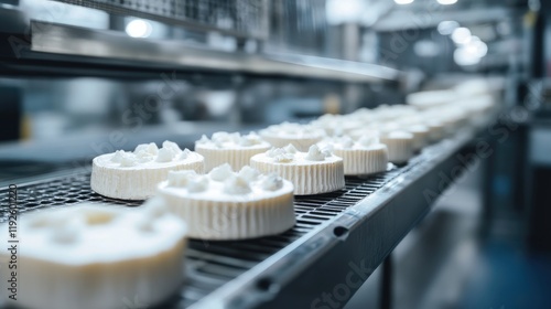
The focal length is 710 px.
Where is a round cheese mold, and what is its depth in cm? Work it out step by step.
Location: (229, 202)
Edge pixels: (158, 194), (293, 209)
Size in the image = √((293 − 158)² + (209 − 194)²) = 136 px
Real size ≈ 11.0 cm
Distance = focal length × real size ÷ size in the image = 710 × 11.0 ÷ 136 = 57.4 cm
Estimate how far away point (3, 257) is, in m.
0.49
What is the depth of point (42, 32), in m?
0.73
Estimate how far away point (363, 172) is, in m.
0.83
